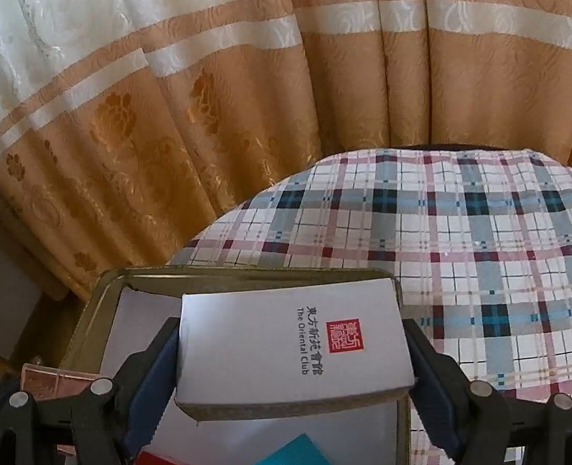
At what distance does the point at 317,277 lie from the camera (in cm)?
17.6

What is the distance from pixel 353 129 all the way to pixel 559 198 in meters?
0.245

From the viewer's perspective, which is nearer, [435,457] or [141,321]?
[435,457]

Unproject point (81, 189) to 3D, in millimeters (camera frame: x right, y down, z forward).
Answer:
(-410, -87, 538)

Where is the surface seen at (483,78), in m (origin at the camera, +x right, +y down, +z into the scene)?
(0.203, -0.160, 0.254)

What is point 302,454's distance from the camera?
0.115 metres

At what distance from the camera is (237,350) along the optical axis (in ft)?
0.312

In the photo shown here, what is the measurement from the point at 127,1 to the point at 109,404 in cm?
37.9

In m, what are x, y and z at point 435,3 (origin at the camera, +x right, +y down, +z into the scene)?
(0.139, -0.216, 0.215)

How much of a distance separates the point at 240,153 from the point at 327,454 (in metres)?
0.397

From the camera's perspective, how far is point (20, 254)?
2.768 ft

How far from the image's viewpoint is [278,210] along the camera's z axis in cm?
27.3

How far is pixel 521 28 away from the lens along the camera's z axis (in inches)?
7.84

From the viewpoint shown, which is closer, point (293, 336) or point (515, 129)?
point (293, 336)

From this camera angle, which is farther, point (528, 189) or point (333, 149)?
point (333, 149)

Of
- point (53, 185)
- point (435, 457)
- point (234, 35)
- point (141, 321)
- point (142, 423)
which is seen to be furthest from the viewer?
point (53, 185)

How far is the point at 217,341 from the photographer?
0.097m

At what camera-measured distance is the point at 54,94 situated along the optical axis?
0.403 meters

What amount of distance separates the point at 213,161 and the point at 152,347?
1.120 feet

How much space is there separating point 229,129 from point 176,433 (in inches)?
14.29

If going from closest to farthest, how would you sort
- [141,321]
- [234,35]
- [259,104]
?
[141,321]
[234,35]
[259,104]

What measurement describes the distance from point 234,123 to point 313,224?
23.5 centimetres

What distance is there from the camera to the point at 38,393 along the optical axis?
0.346ft
